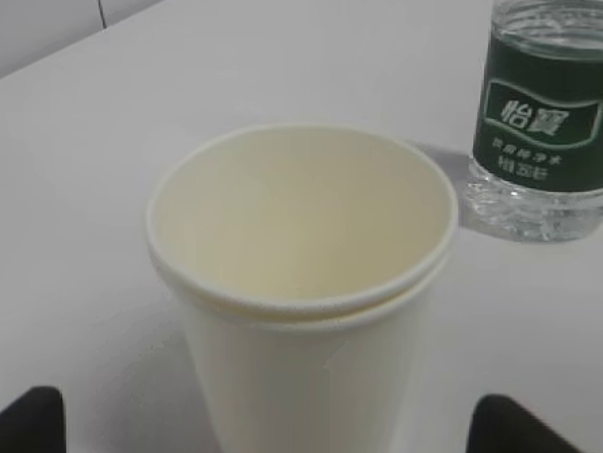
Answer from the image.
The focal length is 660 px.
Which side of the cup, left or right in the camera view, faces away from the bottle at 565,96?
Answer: left
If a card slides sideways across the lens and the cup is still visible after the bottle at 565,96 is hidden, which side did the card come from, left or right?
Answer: right
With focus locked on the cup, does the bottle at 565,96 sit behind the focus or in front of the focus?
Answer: behind the focus
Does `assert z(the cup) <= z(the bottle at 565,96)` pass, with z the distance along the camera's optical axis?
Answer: yes
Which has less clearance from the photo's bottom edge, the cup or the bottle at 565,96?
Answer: the cup
